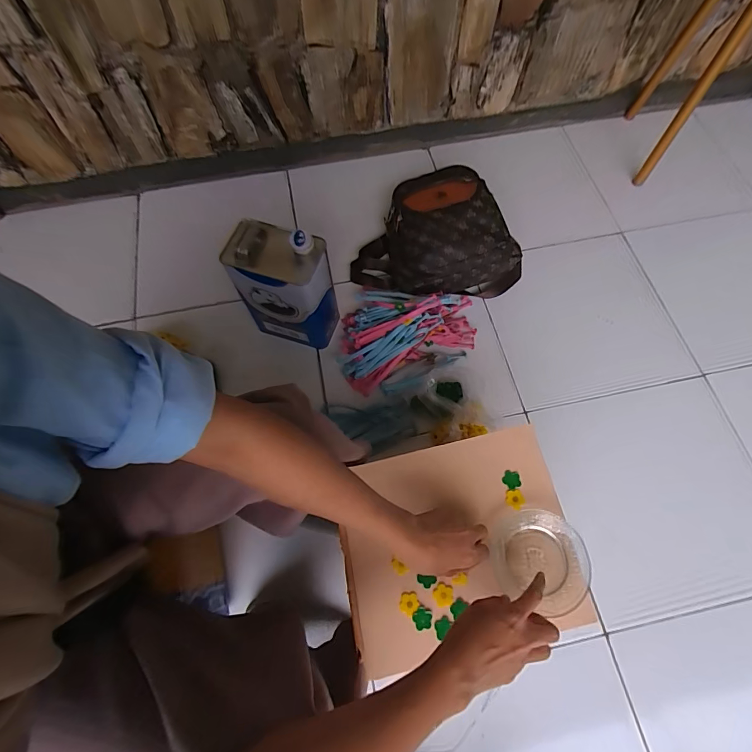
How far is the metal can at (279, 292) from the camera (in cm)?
77.1
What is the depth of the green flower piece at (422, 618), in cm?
45.8
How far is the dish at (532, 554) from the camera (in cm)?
47.5
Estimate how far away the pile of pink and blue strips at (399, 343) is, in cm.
82.4
